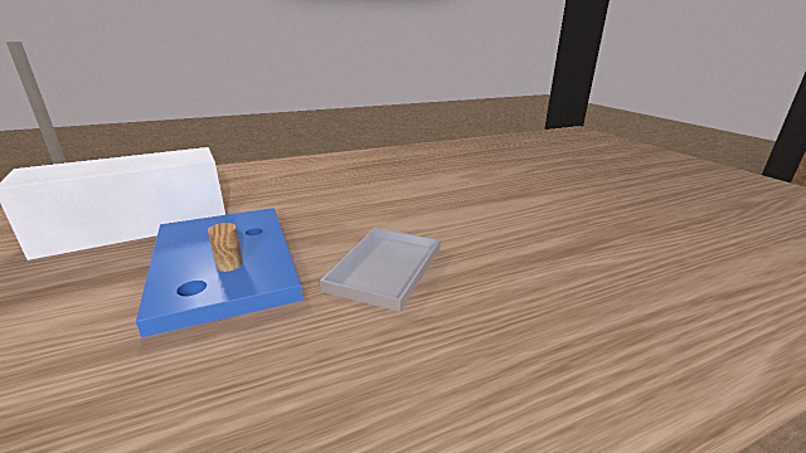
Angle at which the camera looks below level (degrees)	26°
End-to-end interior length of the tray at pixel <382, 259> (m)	0.093 m
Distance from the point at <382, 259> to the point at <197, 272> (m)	0.144 m
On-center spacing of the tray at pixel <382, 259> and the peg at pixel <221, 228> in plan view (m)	0.123 m
